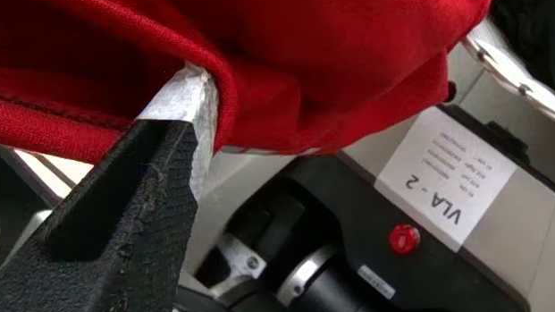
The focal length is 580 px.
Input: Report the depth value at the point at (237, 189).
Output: 64.0cm
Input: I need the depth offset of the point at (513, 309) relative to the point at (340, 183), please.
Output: -8.8cm
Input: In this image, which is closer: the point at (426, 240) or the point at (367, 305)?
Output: the point at (426, 240)
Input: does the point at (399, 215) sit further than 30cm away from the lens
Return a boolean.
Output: true
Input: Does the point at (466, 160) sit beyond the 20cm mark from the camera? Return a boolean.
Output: true
